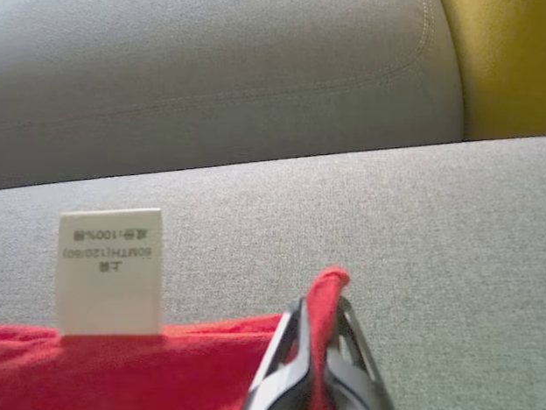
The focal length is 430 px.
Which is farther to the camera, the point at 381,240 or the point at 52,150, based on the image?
the point at 52,150

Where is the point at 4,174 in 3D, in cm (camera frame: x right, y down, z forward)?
(-25.9, -2.8, 44.0)

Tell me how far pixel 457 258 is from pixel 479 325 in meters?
0.035

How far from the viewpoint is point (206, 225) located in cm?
23.7

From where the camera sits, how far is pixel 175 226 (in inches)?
9.52

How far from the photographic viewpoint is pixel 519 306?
166 mm

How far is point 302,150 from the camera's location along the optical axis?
1.282ft

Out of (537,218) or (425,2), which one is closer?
(537,218)

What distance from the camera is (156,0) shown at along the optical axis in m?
0.447

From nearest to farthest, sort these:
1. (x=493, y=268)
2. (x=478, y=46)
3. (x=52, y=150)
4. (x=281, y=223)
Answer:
(x=493, y=268)
(x=281, y=223)
(x=478, y=46)
(x=52, y=150)

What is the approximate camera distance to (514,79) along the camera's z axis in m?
0.320

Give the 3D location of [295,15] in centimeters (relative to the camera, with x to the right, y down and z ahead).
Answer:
(2.1, -16.9, 39.6)

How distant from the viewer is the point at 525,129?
1.089ft

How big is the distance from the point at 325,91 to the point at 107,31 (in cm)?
21.9

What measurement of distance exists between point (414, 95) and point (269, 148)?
0.136 meters

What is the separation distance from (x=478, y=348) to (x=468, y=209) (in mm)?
76

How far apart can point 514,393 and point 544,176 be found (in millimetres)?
125

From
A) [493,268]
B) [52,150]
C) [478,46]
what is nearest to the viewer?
[493,268]

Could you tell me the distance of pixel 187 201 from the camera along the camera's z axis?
0.257 metres

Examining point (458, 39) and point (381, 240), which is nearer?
point (381, 240)

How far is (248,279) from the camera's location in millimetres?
204

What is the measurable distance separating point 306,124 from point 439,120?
0.119 m

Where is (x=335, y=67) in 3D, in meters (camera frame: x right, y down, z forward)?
(0.054, -0.117, 0.375)
